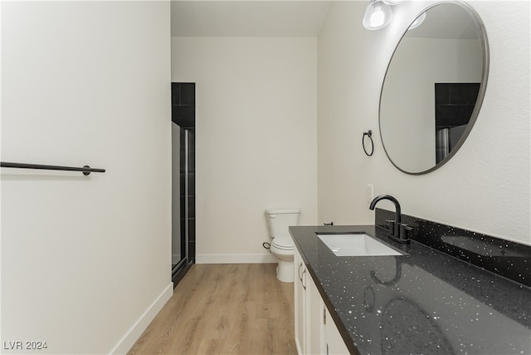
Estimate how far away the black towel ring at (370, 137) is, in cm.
178.9
